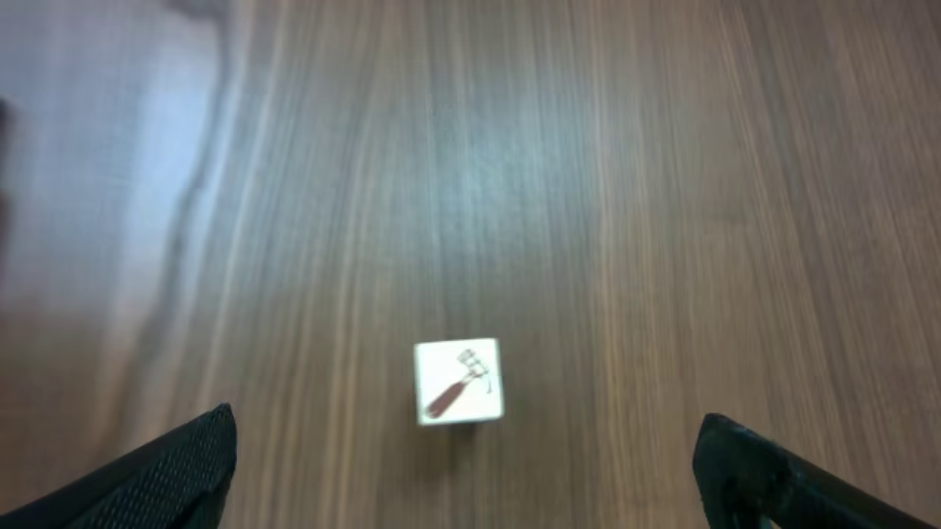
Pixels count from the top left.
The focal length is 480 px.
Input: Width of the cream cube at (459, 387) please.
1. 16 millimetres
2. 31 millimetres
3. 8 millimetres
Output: 2
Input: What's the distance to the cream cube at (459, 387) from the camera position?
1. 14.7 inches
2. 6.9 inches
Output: 2
